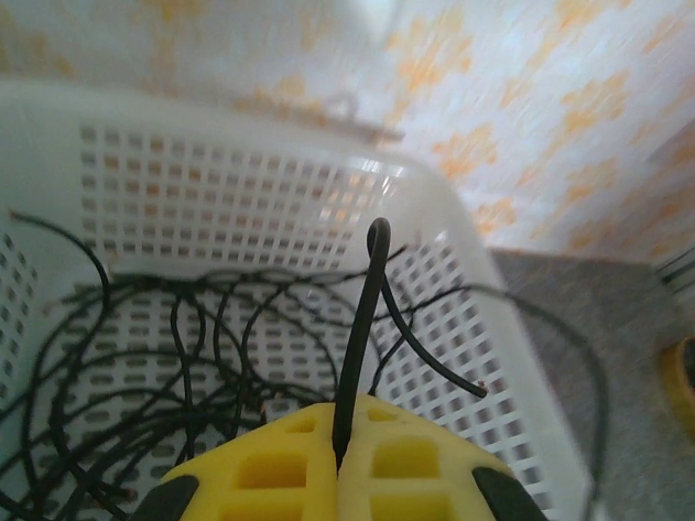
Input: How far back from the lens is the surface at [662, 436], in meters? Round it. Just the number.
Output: 0.38
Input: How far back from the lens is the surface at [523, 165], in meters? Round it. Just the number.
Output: 0.35
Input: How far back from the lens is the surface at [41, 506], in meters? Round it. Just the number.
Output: 0.18
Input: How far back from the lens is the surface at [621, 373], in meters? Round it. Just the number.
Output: 0.41
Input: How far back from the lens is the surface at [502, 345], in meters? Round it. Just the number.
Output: 0.22
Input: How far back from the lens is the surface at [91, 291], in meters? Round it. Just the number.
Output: 0.24
